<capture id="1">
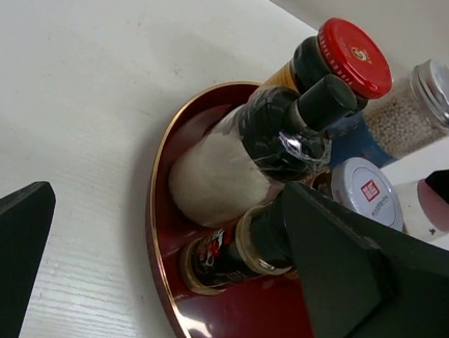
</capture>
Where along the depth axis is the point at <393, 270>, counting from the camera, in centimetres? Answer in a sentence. From the lens, the point at <393, 270> is about 7.9 centimetres away.
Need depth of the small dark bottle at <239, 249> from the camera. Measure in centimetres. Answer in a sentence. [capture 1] Measured from the camera, the small dark bottle at <239, 249> is 23.9 centimetres away.
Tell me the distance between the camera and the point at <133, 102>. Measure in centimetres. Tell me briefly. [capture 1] The depth at the point at <133, 102> is 32.9 centimetres.
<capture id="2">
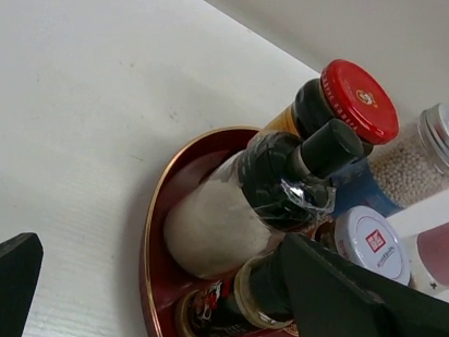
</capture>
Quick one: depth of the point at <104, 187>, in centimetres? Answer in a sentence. The camera is separated from the point at <104, 187> by 30.0 centimetres.
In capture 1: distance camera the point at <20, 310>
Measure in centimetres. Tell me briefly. The depth at the point at <20, 310> is 11.7 centimetres.
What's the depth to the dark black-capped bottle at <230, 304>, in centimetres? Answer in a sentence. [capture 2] The depth of the dark black-capped bottle at <230, 304> is 23.6 centimetres.
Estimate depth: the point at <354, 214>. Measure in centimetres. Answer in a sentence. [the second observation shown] From the lens, the point at <354, 214> is about 29.5 centimetres away.
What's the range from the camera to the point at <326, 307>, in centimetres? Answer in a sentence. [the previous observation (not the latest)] The point at <326, 307> lies at roughly 11.3 centimetres from the camera.
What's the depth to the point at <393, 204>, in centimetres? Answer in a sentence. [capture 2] The range from the camera to the point at <393, 204> is 35.0 centimetres.
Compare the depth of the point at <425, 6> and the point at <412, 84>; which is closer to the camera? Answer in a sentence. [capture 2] Between the point at <412, 84> and the point at <425, 6>, the nearer to the camera turns out to be the point at <425, 6>.
